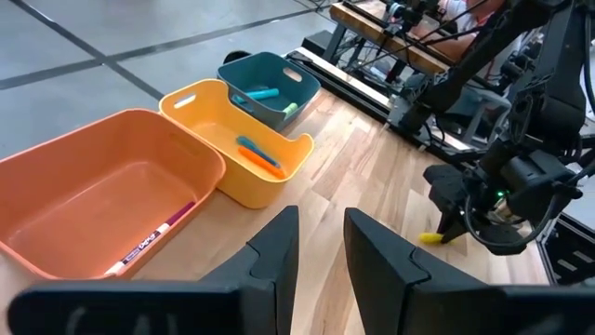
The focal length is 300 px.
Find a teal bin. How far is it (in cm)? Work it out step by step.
Position in the image: (261, 71)
Edge pixels: (232, 62), (302, 109)
Size in the image = √((302 − 232)² + (109 − 62)²) = 84 px
Actual size ≈ 17.9 cm
Depth = focal length × actual size / size in the image = 300 × 17.9 / 84 = 63.9 cm
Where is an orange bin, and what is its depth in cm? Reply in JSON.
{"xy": [96, 186], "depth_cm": 35.6}
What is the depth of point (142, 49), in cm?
217.6
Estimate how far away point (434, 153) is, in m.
0.784
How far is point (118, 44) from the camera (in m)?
2.110
